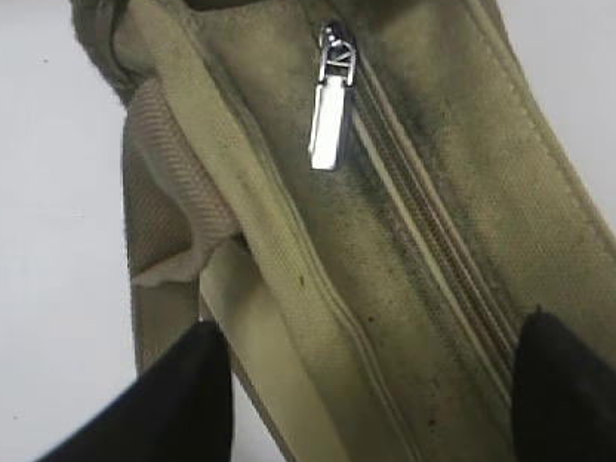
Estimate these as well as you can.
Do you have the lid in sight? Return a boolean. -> false
From the tips of the fingers, how far forward along the approach axis is the zipper at (x=424, y=225)? Tell me briefly. -> 6.8 centimetres or so.
